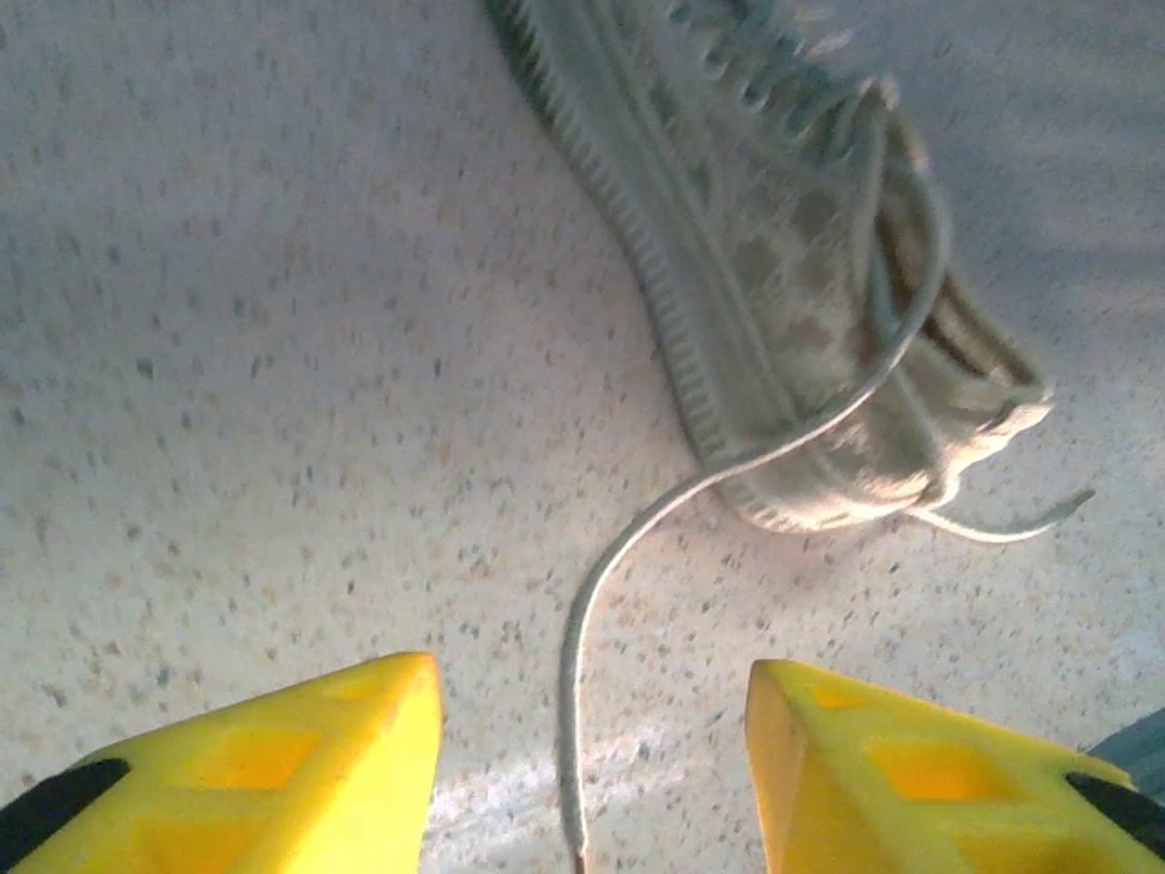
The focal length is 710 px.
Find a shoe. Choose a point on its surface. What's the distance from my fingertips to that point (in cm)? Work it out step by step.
Where the fingertips would meet: at (592, 696), depth ~ 9.3 cm
Shoe: at (761, 186), depth ~ 19.8 cm
Ahead = object depth - fingertip depth = 19.8 - 9.3 = 10.5 cm
Right of the fingertips ~ 4.9 cm
Down from the fingertips ~ -10.4 cm
Distance = sqrt(ahead**2 + right**2 + down**2) = sqrt(10.5**2 + 4.9**2 + (-10.4)**2) = 15.6 cm
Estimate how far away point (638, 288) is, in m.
0.24
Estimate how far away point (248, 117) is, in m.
0.19
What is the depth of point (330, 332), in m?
0.19
